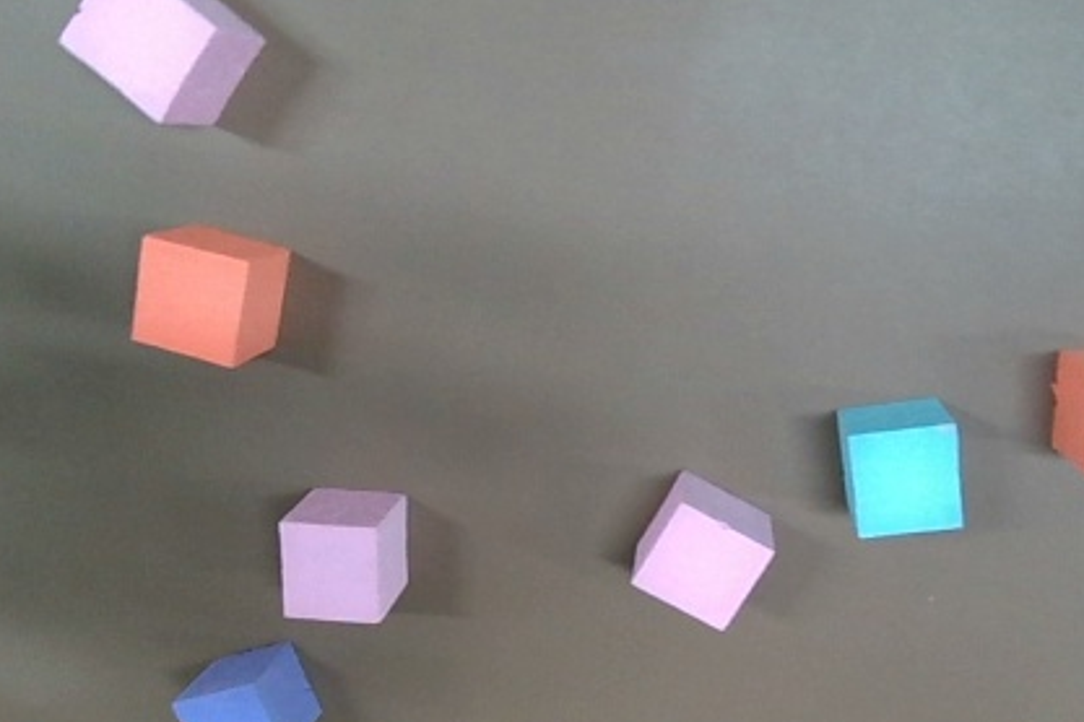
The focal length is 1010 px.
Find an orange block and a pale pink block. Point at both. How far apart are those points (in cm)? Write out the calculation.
Orange block: pixel (211, 286), depth ~ 54.7 cm
Pale pink block: pixel (708, 541), depth ~ 57.4 cm
Difference across the image ~ 30.7 cm
Depth difference = 57.4 - 54.7 = 2.7 cm
Distance = sqrt(difference across the image**2 + depth difference**2) = sqrt(30.7**2 + 2.7**2) = 30.8 cm
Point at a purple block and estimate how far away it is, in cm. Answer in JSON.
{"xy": [248, 715], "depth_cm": 62.8}
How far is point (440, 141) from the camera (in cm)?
57.1
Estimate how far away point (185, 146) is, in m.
0.583
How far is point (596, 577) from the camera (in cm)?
64.9
